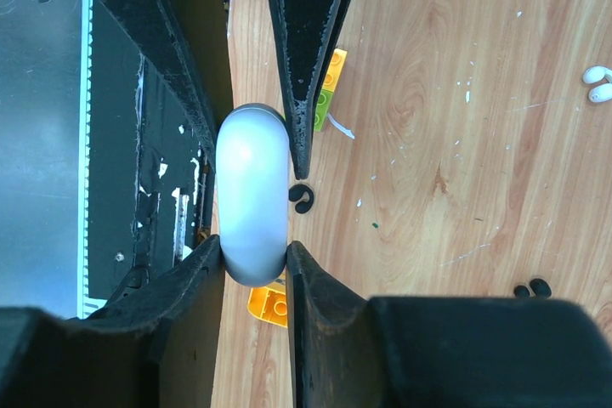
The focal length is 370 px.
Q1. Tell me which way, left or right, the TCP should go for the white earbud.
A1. right

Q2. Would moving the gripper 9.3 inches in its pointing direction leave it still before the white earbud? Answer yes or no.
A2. no

